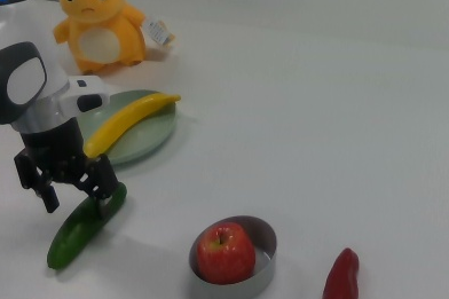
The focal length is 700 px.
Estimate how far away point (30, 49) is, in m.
0.850
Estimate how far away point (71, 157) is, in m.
0.973
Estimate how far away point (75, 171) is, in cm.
98.0
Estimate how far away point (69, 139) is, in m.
0.955
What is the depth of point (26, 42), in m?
0.857
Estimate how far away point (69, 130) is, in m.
0.953
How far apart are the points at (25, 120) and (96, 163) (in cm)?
11.3
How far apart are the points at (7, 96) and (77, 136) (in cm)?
17.8
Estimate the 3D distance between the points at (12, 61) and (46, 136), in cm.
15.5
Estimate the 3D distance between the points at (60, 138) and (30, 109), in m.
0.062
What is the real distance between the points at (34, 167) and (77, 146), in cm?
11.0
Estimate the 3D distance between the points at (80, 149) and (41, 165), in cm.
6.9
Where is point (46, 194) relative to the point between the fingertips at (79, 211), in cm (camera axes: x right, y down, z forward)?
-4.7, -2.7, -0.6
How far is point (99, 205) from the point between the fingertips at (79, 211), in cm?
5.6
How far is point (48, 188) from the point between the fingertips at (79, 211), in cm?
5.7
